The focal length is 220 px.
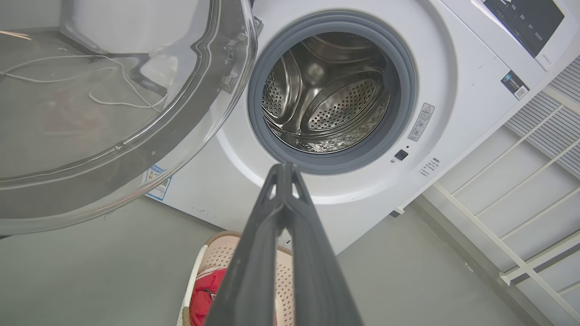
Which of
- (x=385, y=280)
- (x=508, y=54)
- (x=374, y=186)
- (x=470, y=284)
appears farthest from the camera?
(x=470, y=284)

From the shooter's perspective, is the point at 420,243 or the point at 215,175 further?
the point at 420,243

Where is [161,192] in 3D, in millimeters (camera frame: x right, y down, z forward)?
(-334, 94, 581)

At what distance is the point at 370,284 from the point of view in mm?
846

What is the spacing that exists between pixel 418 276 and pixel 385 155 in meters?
0.891

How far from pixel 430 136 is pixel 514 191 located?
60.47 inches

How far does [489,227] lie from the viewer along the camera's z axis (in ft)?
4.984

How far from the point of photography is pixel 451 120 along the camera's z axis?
443mm

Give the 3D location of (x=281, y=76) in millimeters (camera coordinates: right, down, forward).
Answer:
(-25, -286, 792)

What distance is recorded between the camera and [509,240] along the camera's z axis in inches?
56.01

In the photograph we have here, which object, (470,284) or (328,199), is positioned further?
(470,284)

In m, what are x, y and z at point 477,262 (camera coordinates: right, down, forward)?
(1.371, 0.767, 1.541)

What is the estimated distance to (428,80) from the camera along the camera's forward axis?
422 mm

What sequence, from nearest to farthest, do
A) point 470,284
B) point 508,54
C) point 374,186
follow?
point 508,54, point 374,186, point 470,284

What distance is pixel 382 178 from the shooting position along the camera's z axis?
21.45 inches

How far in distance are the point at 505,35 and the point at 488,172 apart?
1602 mm

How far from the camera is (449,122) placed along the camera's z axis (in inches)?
17.49

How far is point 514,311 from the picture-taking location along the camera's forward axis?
1.271m

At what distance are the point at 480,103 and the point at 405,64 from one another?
17.3cm

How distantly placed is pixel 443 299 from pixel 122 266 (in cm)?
130.2

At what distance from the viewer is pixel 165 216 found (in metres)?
0.610

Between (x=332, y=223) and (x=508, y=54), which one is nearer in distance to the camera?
(x=508, y=54)

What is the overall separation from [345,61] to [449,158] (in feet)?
1.529
